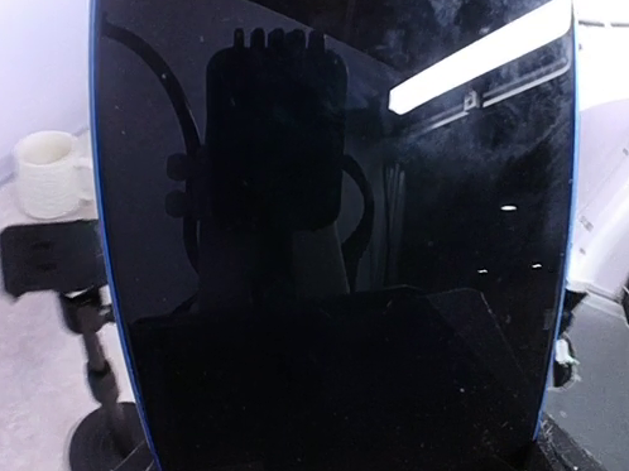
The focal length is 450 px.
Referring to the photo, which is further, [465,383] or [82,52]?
[82,52]

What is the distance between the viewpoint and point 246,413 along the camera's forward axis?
68 millimetres

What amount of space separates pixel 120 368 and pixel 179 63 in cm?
43.1

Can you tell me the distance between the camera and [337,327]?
0.213ft

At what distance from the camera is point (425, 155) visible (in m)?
0.06

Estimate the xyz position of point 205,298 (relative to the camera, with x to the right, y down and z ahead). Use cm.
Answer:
(-1.6, 0.9, 6.3)

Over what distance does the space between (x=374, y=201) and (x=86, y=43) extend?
0.78 meters

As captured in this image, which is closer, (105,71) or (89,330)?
(105,71)

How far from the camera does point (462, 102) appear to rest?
2.33 inches

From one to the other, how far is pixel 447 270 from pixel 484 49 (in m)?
0.03

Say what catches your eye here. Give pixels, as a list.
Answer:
- black glass [334,222]

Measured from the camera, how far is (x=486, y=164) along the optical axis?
61 millimetres

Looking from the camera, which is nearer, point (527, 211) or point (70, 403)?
point (527, 211)

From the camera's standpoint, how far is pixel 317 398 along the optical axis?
6.8 centimetres

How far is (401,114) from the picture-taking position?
0.06m

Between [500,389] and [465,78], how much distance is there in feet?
0.17

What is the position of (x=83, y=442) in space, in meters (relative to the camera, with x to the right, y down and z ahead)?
(-0.205, 0.183, 0.331)

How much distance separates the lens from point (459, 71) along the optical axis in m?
0.06
